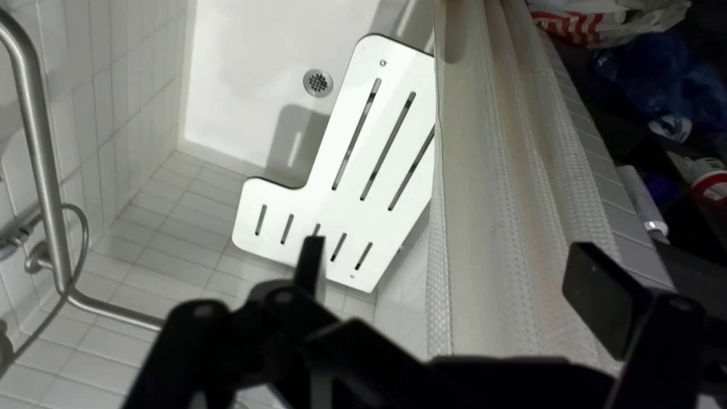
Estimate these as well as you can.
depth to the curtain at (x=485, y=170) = 0.62m
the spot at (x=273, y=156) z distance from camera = 2.01m
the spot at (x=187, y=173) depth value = 1.85m
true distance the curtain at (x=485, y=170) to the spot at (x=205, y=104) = 1.56m
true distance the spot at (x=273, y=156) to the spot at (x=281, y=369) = 1.95m
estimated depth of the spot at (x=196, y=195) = 1.79m
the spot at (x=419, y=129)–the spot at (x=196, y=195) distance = 1.02m
